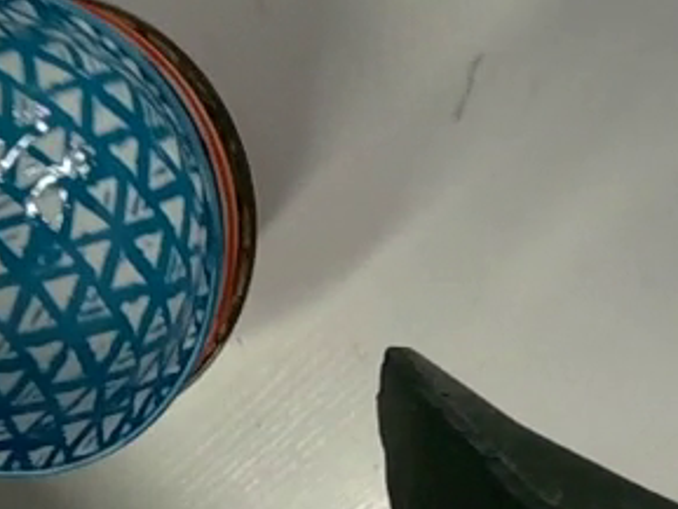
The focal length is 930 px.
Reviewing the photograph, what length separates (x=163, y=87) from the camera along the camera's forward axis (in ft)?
0.658

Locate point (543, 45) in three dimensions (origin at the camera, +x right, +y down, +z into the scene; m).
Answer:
(0.056, -0.058, 0.268)

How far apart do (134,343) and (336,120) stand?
91 millimetres

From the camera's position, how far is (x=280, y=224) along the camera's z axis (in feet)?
0.938

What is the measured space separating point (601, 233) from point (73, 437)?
15.6 centimetres

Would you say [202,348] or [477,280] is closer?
[202,348]

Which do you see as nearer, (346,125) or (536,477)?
(536,477)

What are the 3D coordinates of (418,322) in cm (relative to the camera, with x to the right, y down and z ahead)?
(2.3, 2.0, 28.4)

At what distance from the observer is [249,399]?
0.296 meters

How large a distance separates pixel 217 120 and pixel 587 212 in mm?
113

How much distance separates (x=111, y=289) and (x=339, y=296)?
72 mm

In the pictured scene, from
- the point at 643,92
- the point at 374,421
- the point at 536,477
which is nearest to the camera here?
the point at 536,477

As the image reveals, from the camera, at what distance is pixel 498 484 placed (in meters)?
0.092

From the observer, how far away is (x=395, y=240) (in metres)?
0.282

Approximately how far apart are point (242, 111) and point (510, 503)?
21.1 cm

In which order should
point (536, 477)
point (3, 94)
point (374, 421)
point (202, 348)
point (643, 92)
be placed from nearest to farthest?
1. point (536, 477)
2. point (202, 348)
3. point (3, 94)
4. point (643, 92)
5. point (374, 421)

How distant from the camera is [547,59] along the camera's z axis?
26.8 centimetres

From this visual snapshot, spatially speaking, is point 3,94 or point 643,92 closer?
point 3,94

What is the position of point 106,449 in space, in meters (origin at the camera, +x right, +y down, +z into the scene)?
(-0.054, 0.045, 0.210)

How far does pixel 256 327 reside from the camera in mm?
292

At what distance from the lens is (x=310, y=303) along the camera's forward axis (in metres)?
0.288

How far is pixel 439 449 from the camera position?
0.110 meters

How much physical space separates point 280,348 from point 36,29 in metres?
0.125
